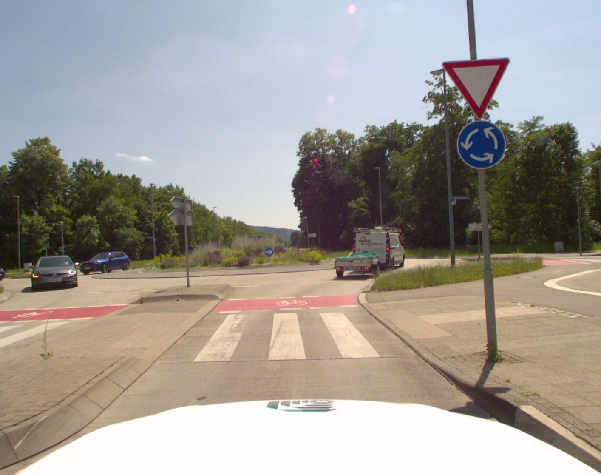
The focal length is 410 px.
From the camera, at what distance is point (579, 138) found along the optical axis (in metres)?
40.9

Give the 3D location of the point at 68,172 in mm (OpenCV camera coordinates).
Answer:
(-34979, -9578, 61616)

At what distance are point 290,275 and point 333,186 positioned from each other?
60.2 m

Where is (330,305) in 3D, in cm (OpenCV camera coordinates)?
(74, 165, 1011)

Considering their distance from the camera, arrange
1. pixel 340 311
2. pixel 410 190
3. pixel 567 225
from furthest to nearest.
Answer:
pixel 410 190 > pixel 567 225 > pixel 340 311

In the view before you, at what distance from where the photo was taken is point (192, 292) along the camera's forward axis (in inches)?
474

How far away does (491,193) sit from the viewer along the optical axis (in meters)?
49.0

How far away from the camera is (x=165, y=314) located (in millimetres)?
8988

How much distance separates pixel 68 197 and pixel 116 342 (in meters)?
69.8

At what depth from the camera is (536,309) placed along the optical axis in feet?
25.2

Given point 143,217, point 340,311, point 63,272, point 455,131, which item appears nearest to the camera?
point 455,131

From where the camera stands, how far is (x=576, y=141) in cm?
4063

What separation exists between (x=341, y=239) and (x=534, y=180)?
2913 centimetres

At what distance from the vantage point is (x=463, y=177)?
150ft

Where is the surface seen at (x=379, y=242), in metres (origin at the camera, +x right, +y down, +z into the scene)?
(3.74, 0.26, 19.74)

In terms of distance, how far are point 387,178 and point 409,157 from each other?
13.4 metres

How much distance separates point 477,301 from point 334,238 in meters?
69.1

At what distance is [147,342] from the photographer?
645cm

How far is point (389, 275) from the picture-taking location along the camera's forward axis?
1305cm

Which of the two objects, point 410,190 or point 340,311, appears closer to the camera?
point 340,311

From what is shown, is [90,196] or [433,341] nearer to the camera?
[433,341]

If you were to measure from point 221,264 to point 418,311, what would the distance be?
17144mm

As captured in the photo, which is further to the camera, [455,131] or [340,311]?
[340,311]
